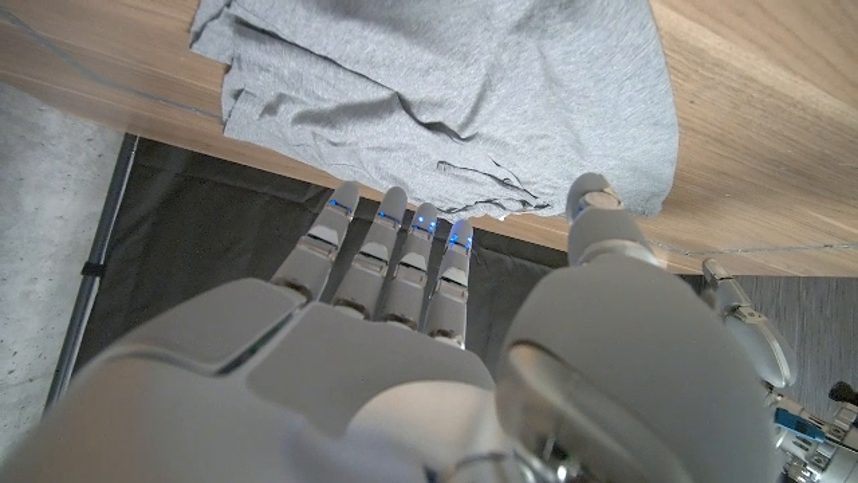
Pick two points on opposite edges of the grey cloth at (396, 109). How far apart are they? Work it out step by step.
Real span ~ 46.9 cm
Opposite edges: (223, 109), (673, 109)
Span in the image = 673 - 223 = 450 px
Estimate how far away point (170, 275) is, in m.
0.623
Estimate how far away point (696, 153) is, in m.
0.288
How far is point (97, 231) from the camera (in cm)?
60.0
